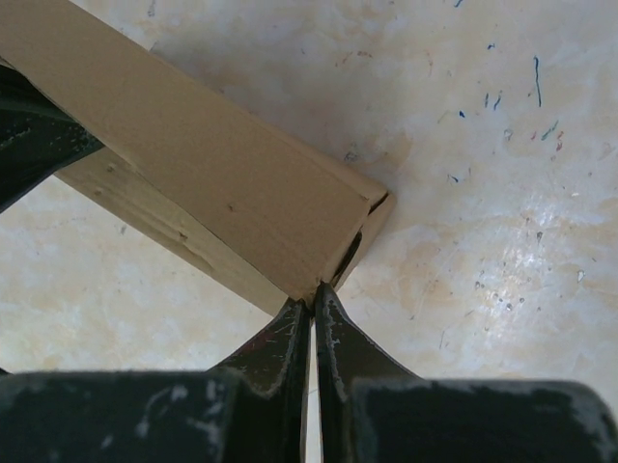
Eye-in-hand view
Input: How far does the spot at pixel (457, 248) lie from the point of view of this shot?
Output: About 23.1 centimetres
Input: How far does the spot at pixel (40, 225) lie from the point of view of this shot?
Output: About 32.0 centimetres
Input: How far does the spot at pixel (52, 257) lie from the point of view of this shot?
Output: About 32.2 centimetres
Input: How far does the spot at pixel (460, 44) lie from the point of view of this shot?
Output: About 21.2 centimetres
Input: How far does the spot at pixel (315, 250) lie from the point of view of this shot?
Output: About 13.0 centimetres
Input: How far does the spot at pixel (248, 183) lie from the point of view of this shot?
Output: About 13.8 centimetres
